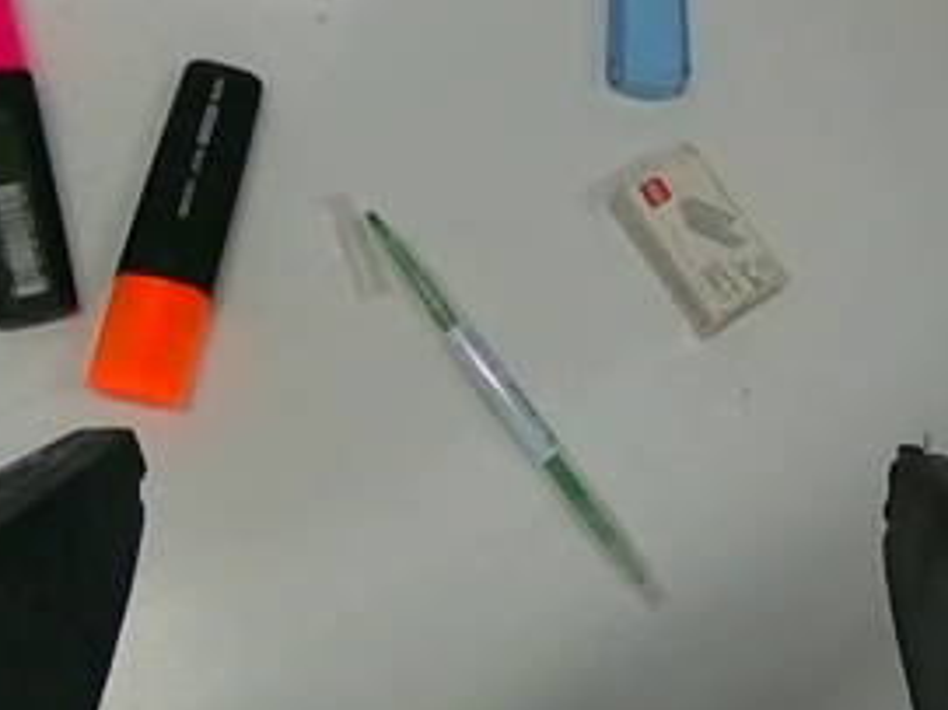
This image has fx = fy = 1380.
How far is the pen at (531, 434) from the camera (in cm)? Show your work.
Actual span ≈ 14.2 cm
Edge pixels: (365, 218), (655, 595)
Span in the image = √((655 - 365)² + (595 - 218)²) = 476 px
Distance from the camera = focal length × actual span / span in the image = 1380 × 14.2 / 476 = 41.2 cm
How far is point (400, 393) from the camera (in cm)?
40.6
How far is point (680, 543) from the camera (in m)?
0.413
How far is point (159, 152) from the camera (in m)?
0.399
